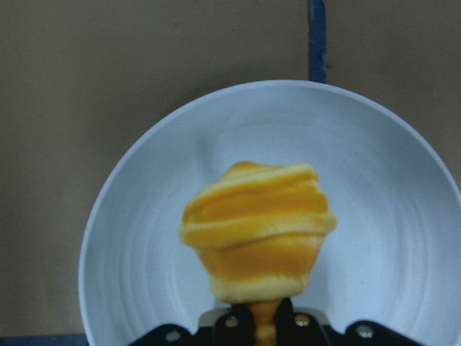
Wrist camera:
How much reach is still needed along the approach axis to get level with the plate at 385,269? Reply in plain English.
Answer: 3.5cm.
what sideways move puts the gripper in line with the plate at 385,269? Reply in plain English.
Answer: 7.7cm to the right, more or less.
